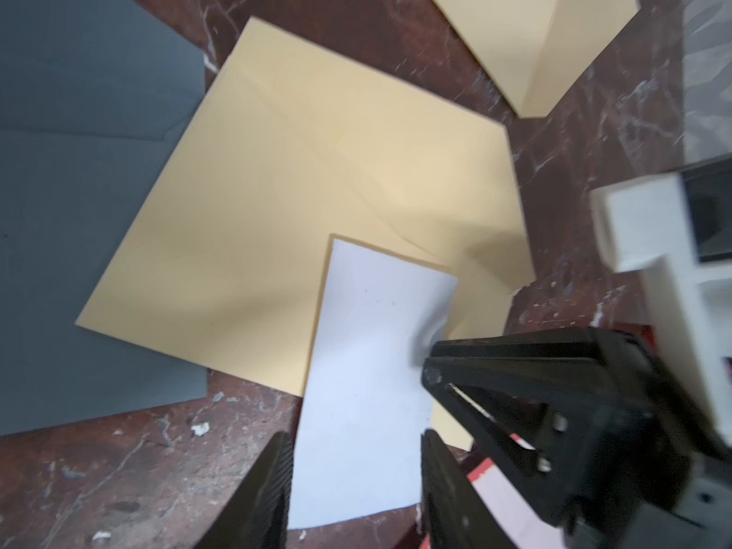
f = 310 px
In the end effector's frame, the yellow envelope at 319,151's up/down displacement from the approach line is 7.0 centimeters up.
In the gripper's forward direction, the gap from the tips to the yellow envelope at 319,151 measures 9.3 centimeters.
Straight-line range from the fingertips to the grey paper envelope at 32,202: 12.5 centimeters.
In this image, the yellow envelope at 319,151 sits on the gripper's left.
